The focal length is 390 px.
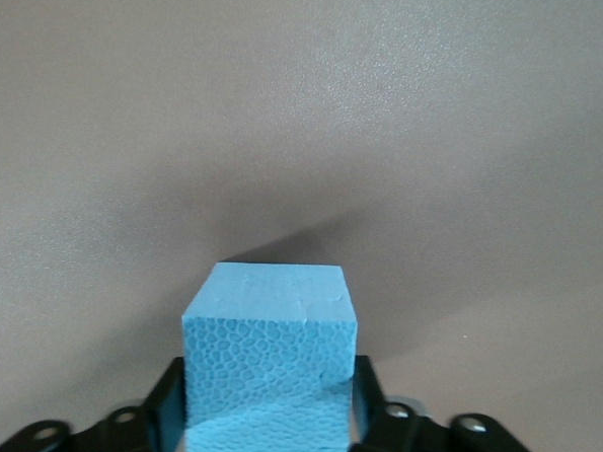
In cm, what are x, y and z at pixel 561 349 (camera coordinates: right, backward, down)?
(13.1, -19.6, 6.2)

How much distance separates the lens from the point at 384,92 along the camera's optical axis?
17.2 centimetres

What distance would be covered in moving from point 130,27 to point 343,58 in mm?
93

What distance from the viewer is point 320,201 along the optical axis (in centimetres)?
18.2

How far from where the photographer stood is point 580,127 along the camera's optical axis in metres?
0.17

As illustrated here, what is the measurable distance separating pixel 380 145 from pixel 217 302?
0.10 m

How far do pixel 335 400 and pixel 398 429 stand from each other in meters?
0.03

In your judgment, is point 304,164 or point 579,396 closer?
point 304,164

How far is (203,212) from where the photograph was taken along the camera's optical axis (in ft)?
0.60

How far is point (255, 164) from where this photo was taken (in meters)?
0.18

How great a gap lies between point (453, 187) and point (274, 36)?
0.341ft

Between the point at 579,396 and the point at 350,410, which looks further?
the point at 579,396

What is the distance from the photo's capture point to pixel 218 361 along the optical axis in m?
0.13

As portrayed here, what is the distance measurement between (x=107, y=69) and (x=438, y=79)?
0.14 meters

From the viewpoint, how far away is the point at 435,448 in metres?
0.10

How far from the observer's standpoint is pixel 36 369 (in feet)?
0.67

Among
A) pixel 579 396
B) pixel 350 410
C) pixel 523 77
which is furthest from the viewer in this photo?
pixel 579 396

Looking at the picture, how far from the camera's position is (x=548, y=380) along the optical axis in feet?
0.66

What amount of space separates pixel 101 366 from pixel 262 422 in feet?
0.37

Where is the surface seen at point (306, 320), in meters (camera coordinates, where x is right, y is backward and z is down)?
(0.002, -0.128, 0.031)

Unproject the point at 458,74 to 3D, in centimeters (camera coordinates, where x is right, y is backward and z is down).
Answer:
(6.8, -17.0, -6.6)

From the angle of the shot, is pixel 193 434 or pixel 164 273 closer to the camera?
pixel 193 434

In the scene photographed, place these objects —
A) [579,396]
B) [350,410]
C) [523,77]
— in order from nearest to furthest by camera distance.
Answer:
[350,410] → [523,77] → [579,396]
